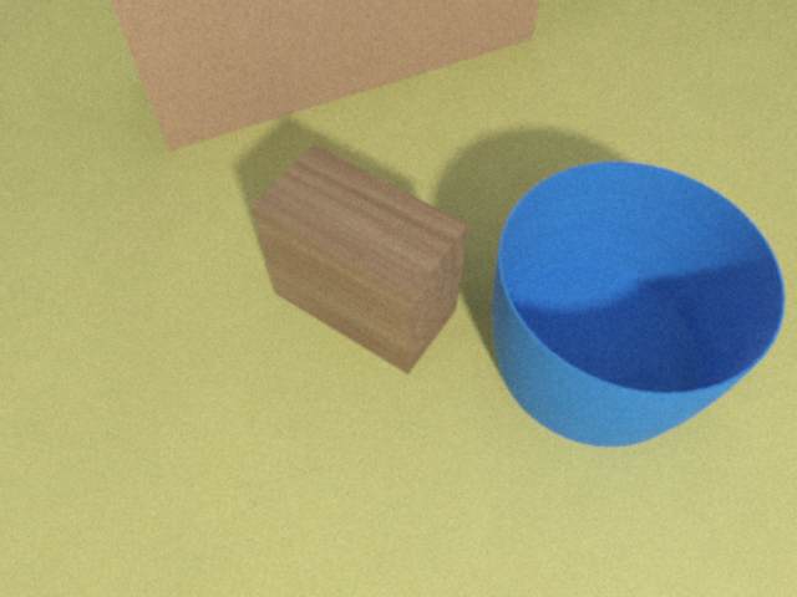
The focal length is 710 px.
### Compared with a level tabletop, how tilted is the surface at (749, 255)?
Approx. 88°

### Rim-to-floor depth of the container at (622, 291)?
Approx. 3 in

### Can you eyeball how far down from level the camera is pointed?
Approx. 58°

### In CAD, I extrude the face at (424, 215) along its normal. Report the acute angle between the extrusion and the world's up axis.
Approx. 0°

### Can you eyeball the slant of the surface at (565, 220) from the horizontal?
Approx. 84°

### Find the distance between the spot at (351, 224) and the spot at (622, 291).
Approx. 6 in

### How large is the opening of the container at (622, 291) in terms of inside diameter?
Approx. 5 in

